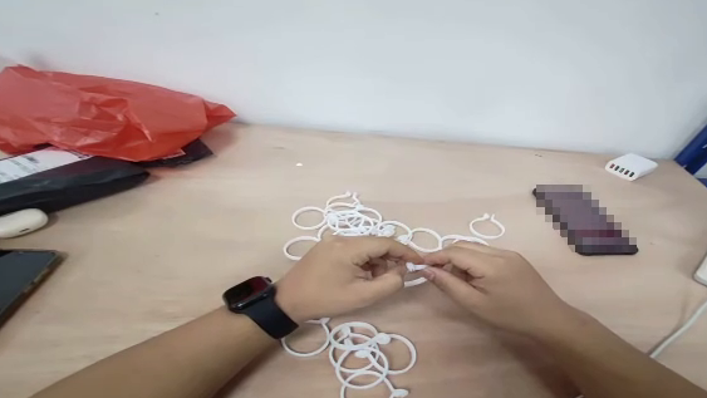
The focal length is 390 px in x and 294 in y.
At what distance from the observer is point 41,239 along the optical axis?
17.98 inches

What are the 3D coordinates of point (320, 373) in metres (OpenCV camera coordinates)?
(-0.026, 0.195, 0.320)

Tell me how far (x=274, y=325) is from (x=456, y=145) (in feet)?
1.712

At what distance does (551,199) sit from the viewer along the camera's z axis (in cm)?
56.3

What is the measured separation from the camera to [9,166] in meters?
0.534

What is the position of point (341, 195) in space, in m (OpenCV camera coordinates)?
(-0.013, -0.004, 0.539)

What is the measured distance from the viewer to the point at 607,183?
60.1cm

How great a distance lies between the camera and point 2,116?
540 millimetres

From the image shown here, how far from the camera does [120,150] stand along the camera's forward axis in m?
0.548

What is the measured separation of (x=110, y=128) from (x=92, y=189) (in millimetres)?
110

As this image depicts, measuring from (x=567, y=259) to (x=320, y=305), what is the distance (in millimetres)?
325

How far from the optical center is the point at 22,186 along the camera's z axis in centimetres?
48.4

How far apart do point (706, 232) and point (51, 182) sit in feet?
2.808

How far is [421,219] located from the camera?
0.505 m

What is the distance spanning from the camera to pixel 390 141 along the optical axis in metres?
0.689

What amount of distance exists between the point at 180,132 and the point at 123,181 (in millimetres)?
116

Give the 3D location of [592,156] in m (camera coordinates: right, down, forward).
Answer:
(0.451, -0.104, 0.701)
